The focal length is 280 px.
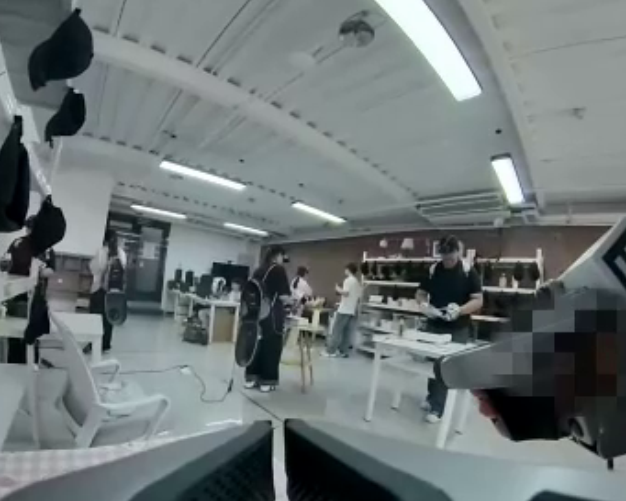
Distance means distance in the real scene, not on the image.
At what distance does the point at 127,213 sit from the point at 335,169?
11.979 feet

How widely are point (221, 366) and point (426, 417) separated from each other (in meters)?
2.494

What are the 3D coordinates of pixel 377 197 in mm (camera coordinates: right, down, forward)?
(1106, -918, 4773)

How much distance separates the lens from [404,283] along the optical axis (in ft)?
15.179

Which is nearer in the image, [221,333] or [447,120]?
[447,120]

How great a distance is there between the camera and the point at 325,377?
3.439 metres

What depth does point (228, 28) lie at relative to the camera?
5.627ft

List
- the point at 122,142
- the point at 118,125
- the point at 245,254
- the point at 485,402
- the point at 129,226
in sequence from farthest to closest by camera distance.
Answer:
the point at 245,254, the point at 129,226, the point at 122,142, the point at 118,125, the point at 485,402

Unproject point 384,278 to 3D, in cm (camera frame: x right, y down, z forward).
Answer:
(127.0, 47.4, 487.6)

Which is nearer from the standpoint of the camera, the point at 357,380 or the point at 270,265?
the point at 270,265

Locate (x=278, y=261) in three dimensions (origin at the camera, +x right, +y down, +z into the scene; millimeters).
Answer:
(-342, 107, 2719)

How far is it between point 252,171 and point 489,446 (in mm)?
4424

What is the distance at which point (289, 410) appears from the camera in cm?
228.5

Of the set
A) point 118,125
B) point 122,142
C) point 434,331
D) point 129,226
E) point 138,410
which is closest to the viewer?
point 138,410

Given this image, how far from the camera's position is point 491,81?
1935mm

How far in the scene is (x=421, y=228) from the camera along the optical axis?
192.35 inches

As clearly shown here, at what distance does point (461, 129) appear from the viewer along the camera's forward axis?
266.8 cm

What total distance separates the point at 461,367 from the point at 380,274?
16.139 feet

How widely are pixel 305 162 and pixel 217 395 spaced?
3.107 meters

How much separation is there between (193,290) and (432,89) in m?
4.548

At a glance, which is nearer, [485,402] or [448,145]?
[485,402]

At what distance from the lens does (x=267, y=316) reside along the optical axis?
252.6 cm

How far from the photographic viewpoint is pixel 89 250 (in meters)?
3.812
